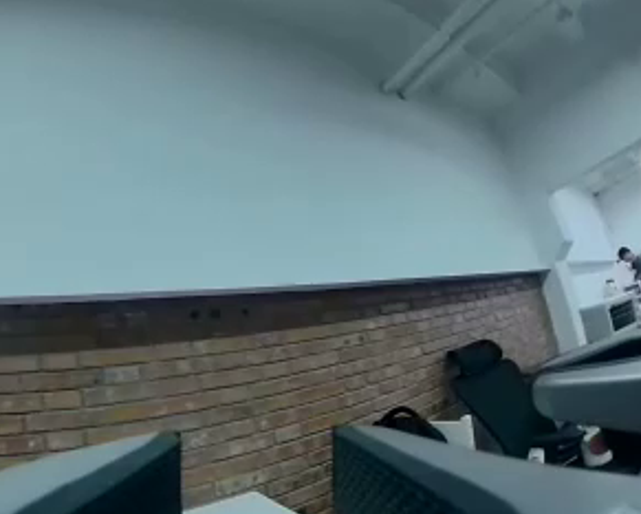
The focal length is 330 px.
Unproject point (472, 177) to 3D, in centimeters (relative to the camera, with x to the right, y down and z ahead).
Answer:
(117.1, -60.3, 251.6)

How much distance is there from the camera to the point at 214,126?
1.240 meters

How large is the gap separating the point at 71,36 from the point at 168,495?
1.657m

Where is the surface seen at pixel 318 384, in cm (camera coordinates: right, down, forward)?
(0.2, 49.6, 125.0)

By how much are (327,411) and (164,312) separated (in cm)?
72.6

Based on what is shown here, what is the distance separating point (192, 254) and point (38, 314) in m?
0.524

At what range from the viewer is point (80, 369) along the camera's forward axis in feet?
2.573

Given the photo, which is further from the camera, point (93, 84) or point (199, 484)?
point (93, 84)

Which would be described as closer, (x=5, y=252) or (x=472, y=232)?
(x=5, y=252)

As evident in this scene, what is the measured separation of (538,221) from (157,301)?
3.391m

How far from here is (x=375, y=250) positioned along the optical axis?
59.58 inches

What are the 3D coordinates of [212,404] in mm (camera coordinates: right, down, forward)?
(-340, 488, 986)

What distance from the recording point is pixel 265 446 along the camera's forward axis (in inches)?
40.80

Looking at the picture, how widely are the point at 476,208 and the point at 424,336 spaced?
1.134m

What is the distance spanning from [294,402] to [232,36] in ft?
5.814

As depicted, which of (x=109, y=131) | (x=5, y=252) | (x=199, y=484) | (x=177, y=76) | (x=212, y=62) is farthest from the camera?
(x=212, y=62)

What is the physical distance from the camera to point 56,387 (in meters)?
0.724

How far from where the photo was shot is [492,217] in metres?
2.476

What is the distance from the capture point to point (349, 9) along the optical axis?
6.138ft

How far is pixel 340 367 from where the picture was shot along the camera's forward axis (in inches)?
52.87

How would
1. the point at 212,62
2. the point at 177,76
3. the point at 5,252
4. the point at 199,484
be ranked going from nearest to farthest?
the point at 5,252
the point at 199,484
the point at 177,76
the point at 212,62

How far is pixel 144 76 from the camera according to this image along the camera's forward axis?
1131 mm

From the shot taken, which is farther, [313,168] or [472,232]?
[472,232]
